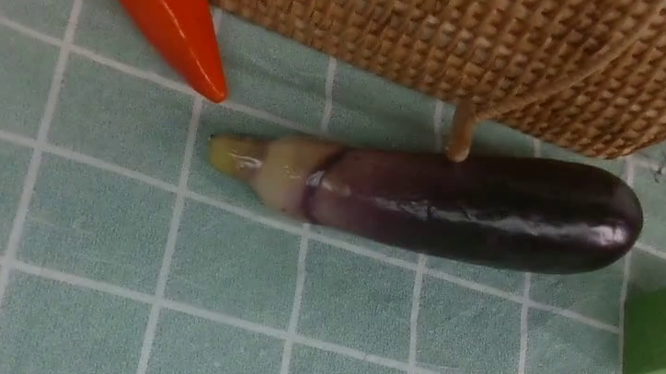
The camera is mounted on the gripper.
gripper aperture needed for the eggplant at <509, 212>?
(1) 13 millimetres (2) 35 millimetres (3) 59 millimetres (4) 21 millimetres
(2) 35 millimetres
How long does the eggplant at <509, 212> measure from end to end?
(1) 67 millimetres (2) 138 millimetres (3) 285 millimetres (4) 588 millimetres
(2) 138 millimetres
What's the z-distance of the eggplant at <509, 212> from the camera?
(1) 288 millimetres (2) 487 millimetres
(1) 288 millimetres
